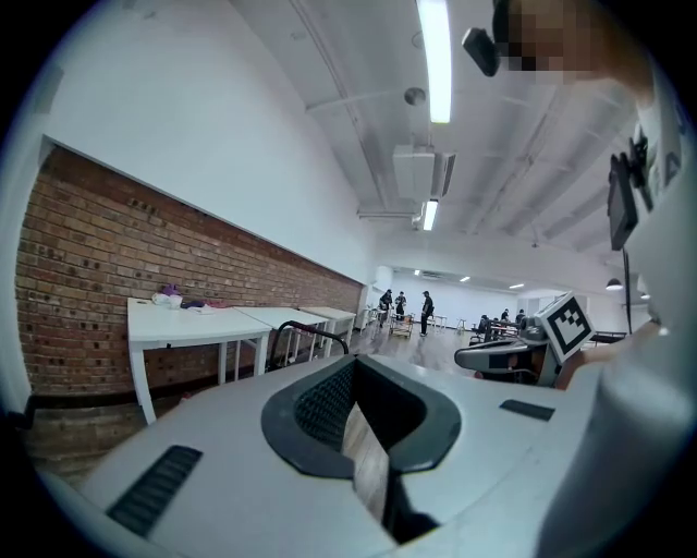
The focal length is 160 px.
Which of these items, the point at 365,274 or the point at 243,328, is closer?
the point at 243,328

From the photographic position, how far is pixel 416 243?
4.461 m

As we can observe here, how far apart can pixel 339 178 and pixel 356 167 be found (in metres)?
0.355

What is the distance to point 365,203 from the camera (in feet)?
11.264

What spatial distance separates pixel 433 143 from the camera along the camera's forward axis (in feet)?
5.857

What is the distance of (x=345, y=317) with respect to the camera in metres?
2.300

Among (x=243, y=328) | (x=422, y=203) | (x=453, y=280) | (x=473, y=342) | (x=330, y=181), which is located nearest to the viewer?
(x=243, y=328)

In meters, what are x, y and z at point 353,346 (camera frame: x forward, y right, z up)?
(3.249, 0.029, -1.408)

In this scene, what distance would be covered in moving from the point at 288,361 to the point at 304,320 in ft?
3.019

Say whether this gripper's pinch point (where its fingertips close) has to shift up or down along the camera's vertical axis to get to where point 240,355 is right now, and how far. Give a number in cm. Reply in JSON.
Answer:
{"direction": "down", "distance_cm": 73.0}

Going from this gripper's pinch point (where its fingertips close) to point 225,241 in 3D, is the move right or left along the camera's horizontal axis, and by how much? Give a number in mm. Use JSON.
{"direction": "left", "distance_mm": 1049}

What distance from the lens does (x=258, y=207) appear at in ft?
4.107

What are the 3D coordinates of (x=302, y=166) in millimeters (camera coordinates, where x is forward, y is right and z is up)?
(1618, -566, 1274)

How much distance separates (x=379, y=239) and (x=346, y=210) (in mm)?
2181

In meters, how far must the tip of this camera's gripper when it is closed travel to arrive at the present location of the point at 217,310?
1.350

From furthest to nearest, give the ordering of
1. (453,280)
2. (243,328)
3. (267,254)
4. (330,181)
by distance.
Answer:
(453,280), (330,181), (267,254), (243,328)

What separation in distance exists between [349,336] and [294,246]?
5.529 ft

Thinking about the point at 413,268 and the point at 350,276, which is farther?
the point at 413,268

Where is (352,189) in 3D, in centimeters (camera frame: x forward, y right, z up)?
(293.8, 0.6, 171.5)

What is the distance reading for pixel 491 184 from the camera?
2.156m

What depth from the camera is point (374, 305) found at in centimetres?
533.8

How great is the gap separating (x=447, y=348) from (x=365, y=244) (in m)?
3.617

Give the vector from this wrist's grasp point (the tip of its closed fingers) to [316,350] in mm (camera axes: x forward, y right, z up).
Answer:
(2495, -608, -1169)

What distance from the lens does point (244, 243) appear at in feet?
4.322

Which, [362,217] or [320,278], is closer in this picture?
[320,278]

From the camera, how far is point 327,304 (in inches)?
117.11

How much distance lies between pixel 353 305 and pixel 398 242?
2229mm
